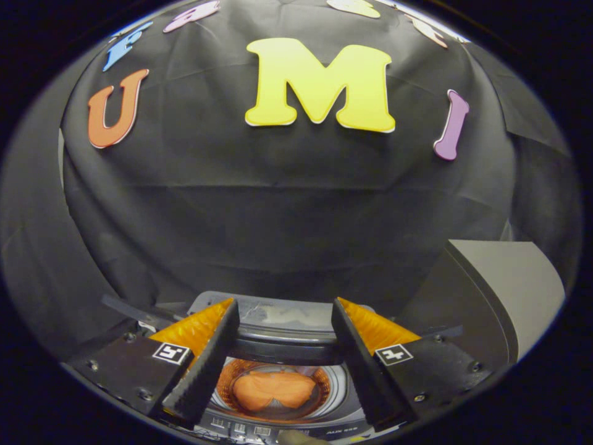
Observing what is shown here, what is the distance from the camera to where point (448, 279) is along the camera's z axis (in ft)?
0.69

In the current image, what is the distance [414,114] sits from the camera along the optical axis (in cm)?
39.2

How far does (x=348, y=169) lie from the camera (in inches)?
19.09

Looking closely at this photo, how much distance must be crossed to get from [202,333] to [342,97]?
0.52 meters

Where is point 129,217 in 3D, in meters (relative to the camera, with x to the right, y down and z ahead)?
(-0.593, -0.022, 0.520)

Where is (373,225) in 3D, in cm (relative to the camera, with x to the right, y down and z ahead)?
(24.3, 1.2, 59.7)

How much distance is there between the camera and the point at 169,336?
0.240 ft

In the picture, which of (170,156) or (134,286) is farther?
(134,286)

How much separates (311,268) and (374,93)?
2.143 ft

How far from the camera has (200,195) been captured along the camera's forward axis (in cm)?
50.4

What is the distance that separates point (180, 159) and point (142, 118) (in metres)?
0.21

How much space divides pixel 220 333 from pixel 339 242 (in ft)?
1.85

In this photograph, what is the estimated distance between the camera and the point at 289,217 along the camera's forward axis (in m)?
0.56

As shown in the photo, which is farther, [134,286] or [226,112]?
[134,286]

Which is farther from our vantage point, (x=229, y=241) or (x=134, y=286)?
(x=134, y=286)

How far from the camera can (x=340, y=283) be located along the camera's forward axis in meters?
0.74

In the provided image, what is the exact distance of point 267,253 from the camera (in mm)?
634

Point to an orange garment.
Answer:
(273, 389)
